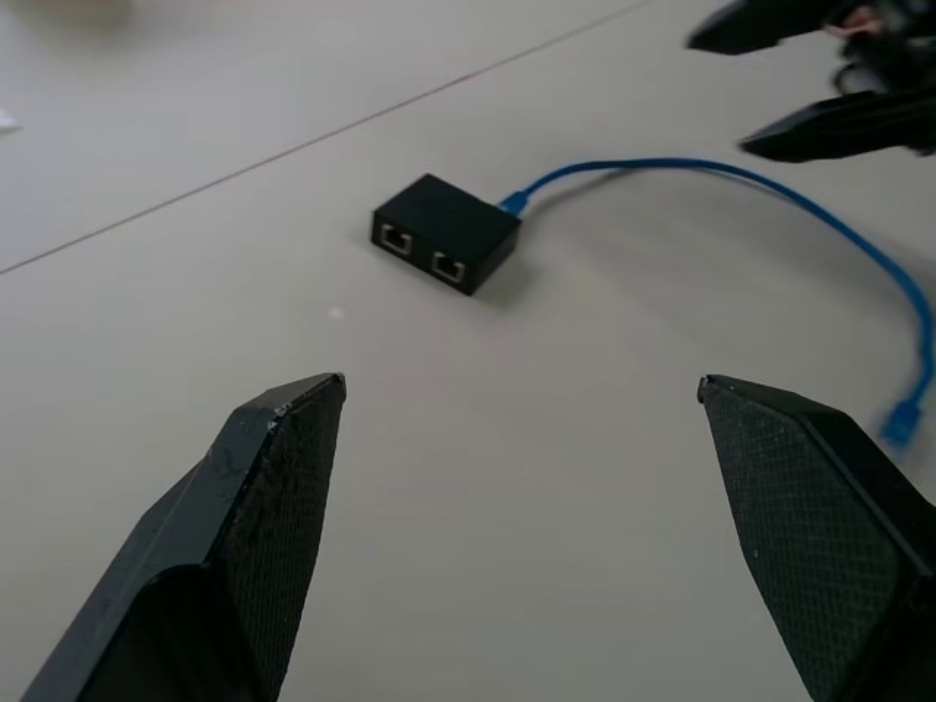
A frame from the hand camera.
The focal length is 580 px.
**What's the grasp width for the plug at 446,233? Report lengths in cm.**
about 5.7 centimetres

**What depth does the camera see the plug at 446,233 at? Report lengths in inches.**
about 9.8 inches

